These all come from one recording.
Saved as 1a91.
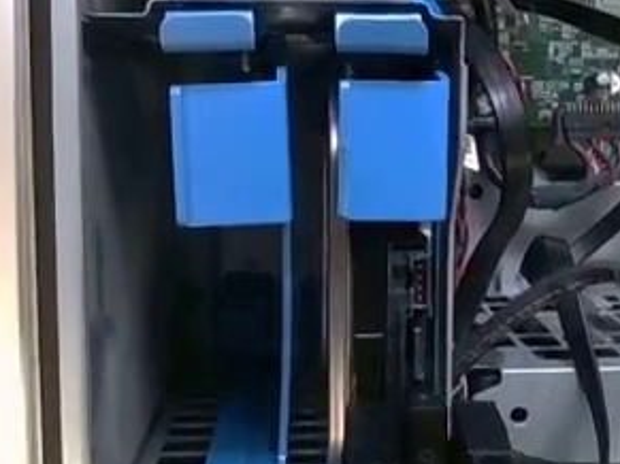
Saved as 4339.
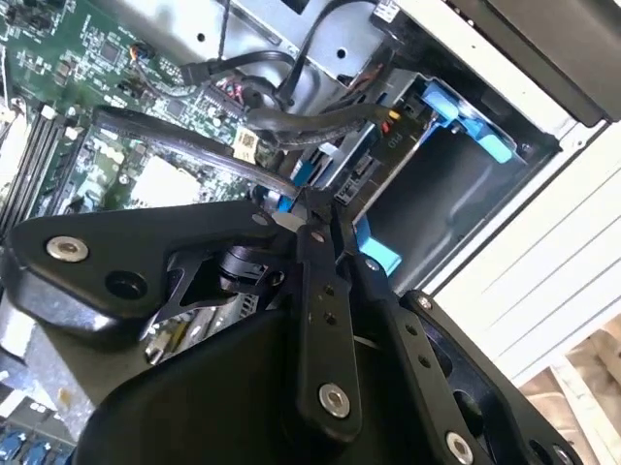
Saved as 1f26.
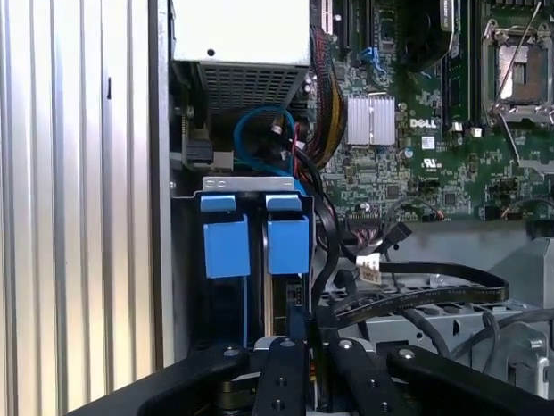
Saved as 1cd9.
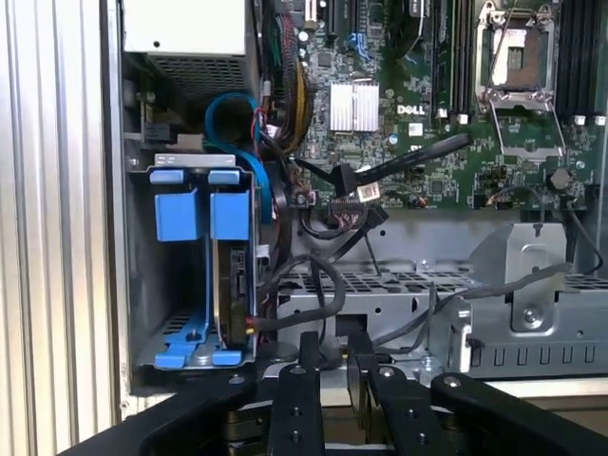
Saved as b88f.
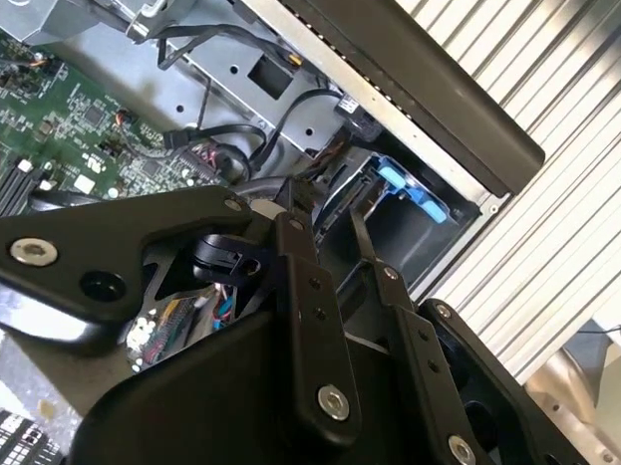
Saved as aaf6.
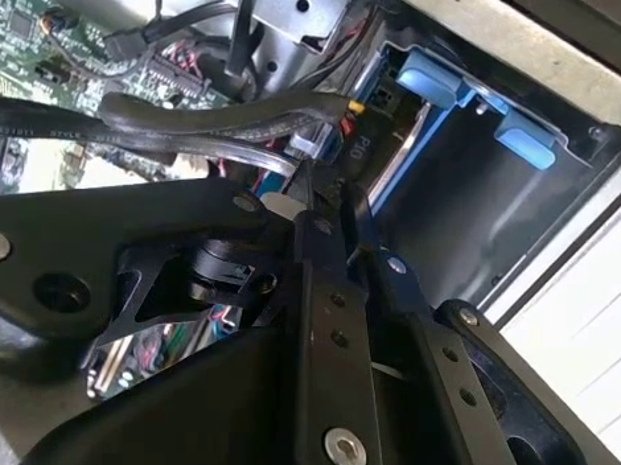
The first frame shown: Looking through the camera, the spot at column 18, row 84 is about 12 inches away.
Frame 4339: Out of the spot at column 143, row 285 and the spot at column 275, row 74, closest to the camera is the spot at column 143, row 285.
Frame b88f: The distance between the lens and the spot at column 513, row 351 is 18 inches.
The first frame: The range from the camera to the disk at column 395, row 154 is 6 inches.
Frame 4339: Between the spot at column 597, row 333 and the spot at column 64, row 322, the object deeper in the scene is the spot at column 597, row 333.
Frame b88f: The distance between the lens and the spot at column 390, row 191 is 10 inches.
